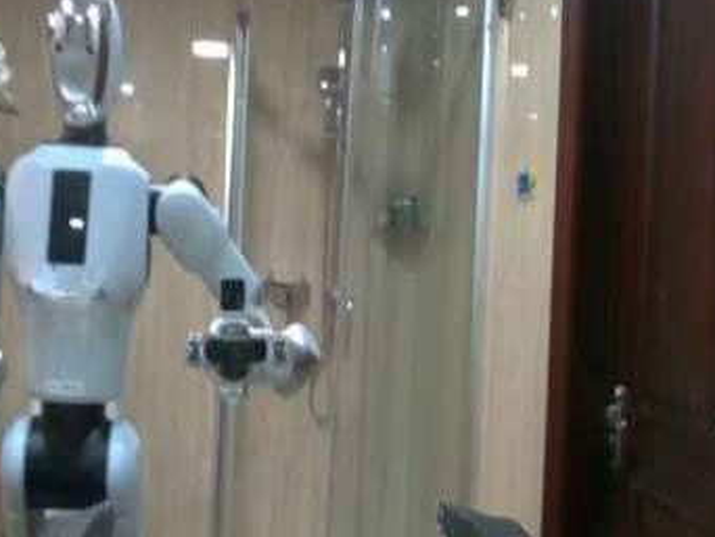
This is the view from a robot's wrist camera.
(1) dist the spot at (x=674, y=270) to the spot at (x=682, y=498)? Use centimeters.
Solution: About 29 centimeters.
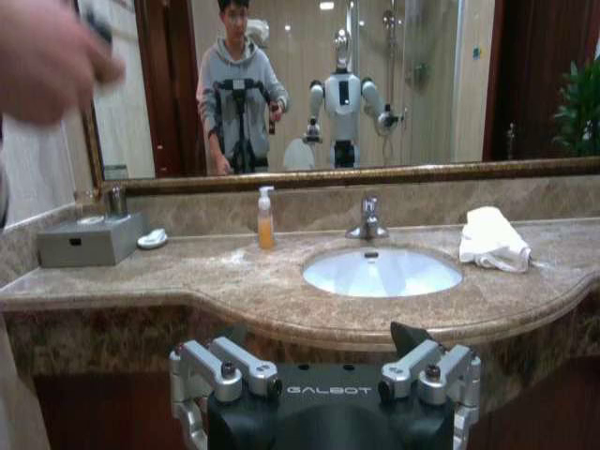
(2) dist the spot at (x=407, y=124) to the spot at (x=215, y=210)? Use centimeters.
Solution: About 205 centimeters.
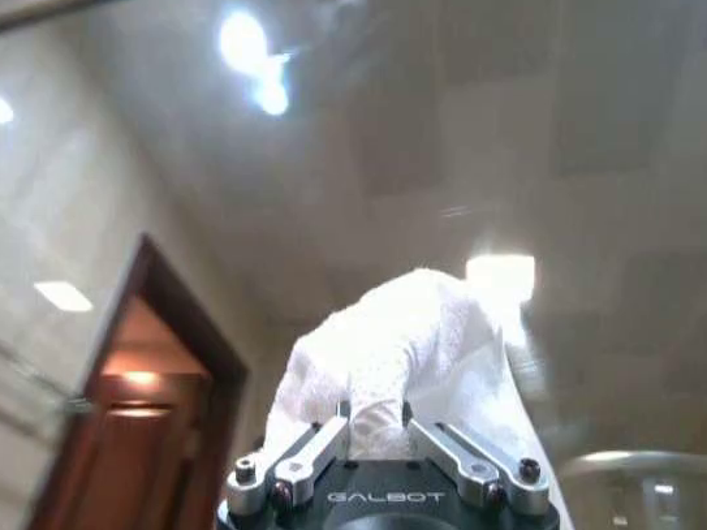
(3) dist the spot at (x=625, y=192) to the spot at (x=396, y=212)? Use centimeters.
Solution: About 66 centimeters.
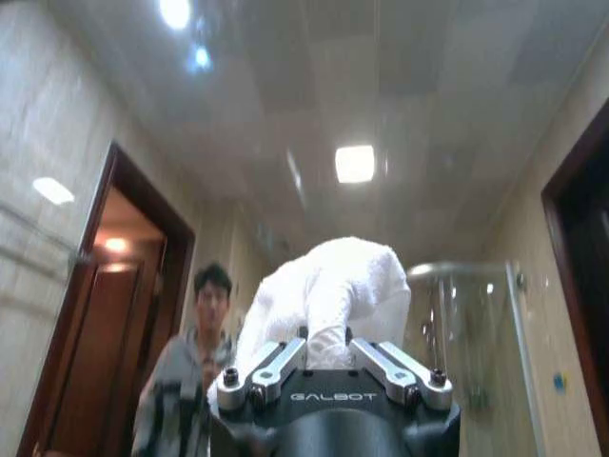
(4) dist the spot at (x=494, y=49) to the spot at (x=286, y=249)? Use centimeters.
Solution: About 158 centimeters.
